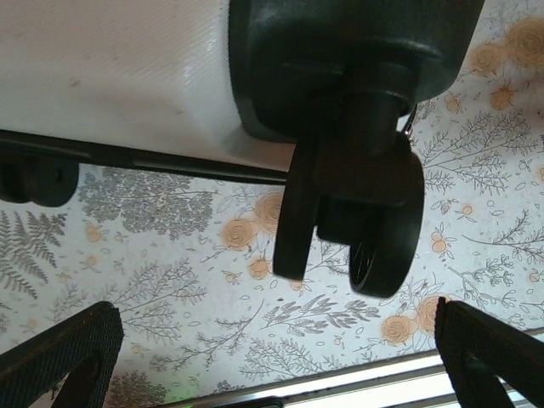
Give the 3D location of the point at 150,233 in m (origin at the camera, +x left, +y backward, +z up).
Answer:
(0.116, -0.317, -0.029)

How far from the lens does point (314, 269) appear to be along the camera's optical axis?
1.027 ft

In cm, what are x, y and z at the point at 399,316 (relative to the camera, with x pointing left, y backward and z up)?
(-12.0, -31.2, -10.7)

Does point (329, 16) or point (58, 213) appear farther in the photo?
point (58, 213)

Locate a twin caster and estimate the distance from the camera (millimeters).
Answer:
(374, 229), 106 millimeters

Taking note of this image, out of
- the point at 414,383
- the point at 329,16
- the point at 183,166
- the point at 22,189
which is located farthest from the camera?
the point at 414,383

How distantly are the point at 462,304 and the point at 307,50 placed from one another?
0.079 meters

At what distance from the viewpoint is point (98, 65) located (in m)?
0.089

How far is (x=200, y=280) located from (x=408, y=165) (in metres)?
0.259

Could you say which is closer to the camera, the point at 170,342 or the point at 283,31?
the point at 283,31

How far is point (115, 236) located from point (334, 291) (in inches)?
8.52

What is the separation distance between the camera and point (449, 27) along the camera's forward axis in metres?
0.087

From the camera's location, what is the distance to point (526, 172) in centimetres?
30.3

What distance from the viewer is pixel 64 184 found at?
0.298 m

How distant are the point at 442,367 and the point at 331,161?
30.2cm

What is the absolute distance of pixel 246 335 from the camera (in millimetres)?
318

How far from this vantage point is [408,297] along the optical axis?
1.020 feet

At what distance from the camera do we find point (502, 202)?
12.00 inches
